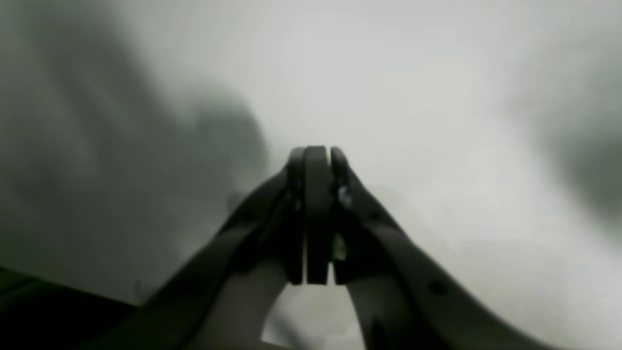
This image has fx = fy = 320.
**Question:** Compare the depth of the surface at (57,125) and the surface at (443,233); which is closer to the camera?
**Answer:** the surface at (443,233)

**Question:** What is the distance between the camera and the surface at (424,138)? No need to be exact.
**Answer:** 6 in

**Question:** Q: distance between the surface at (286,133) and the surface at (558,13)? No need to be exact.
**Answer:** 5 in

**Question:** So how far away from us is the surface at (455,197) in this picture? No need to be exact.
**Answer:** 6 in

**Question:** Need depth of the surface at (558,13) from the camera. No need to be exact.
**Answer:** 5 in

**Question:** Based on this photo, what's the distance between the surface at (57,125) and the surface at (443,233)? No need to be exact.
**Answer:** 11 in

